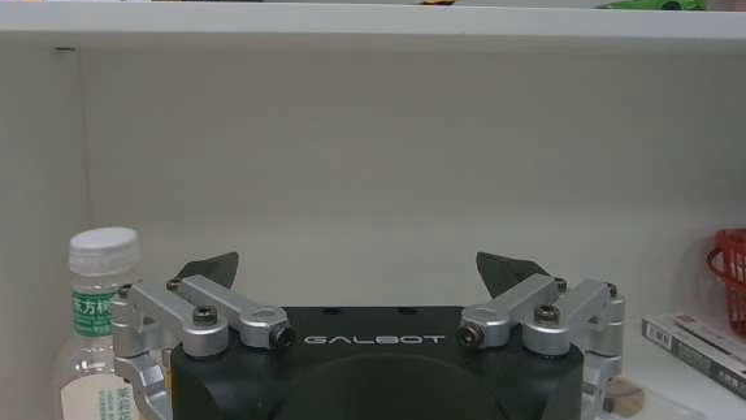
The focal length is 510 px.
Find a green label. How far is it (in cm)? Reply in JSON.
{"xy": [91, 307], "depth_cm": 30.1}
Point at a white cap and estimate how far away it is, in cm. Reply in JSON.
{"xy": [105, 251], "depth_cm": 30.1}
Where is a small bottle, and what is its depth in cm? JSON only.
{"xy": [94, 401], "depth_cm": 29.6}
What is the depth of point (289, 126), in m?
0.56
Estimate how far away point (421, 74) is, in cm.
56.4
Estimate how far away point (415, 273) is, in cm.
59.3
